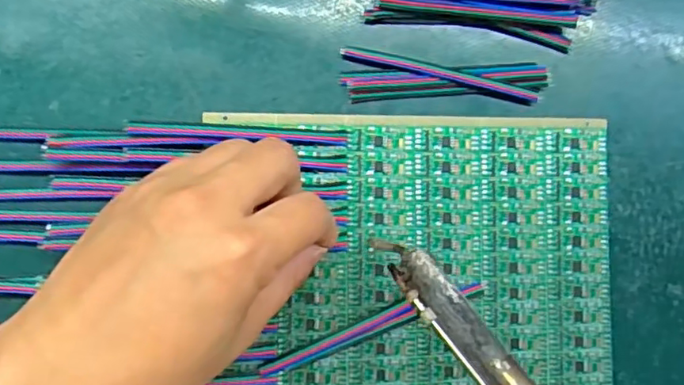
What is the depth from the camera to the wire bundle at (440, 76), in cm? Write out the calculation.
Edges: (340, 74), (548, 76)
Physical size across the line of sight: about 9.8 cm
Apparent size = sqrt((548 - 340)^2 + (76 - 74)^2) = 208 px
Focal length: about 570 px
Distance = focal length * physical size / apparent size = 570 * 9.8 / 208 = 26.9 cm
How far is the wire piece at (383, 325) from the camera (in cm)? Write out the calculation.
Edges: (258, 372), (474, 283)
Physical size across the line of sight: about 10.8 cm
Apparent size = sqrt((474 - 258)^2 + (372 - 283)^2) = 234 px
Distance = focal length * physical size / apparent size = 570 * 10.8 / 234 = 26.3 cm
